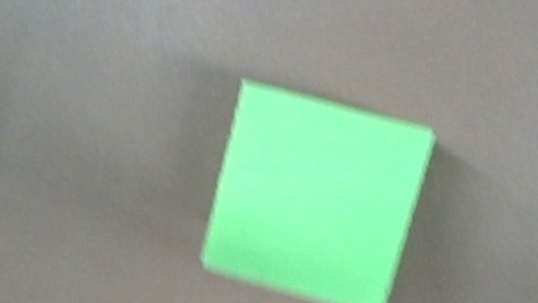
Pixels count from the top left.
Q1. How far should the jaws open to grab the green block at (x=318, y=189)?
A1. About 6 cm

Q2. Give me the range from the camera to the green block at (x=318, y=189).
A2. About 22 cm

